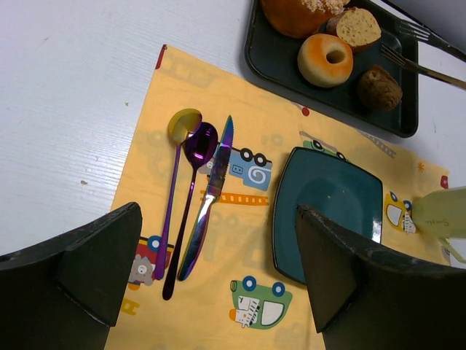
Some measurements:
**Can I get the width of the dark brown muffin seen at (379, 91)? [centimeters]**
7.1 centimeters

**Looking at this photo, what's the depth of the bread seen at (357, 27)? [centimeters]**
48.4 centimeters

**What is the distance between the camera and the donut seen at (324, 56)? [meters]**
0.424 meters

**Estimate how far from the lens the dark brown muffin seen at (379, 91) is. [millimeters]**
435 millimeters

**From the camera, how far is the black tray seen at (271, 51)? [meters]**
0.435 meters

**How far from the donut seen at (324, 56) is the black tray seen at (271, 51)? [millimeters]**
80 millimeters

